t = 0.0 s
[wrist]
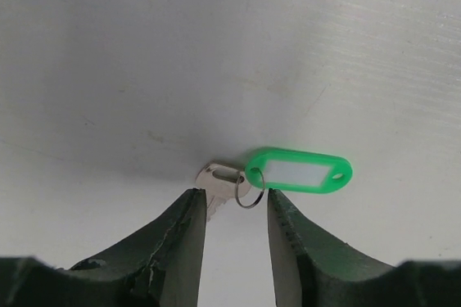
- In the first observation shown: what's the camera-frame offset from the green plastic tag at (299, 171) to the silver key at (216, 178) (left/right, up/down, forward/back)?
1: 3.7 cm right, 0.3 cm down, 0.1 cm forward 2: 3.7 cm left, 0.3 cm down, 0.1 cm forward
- 2: 3.7 cm left, 0.3 cm down, 0.1 cm forward
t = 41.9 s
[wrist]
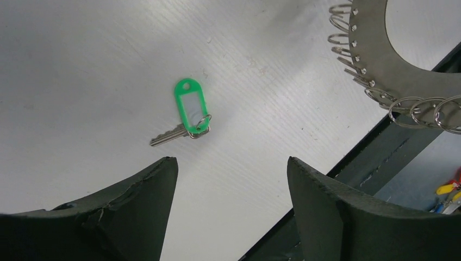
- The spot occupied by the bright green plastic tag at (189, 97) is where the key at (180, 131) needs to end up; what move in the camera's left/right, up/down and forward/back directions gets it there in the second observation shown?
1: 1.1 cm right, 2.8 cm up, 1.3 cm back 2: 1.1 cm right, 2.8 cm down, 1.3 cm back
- 1: 1.1 cm right, 2.8 cm up, 1.3 cm back
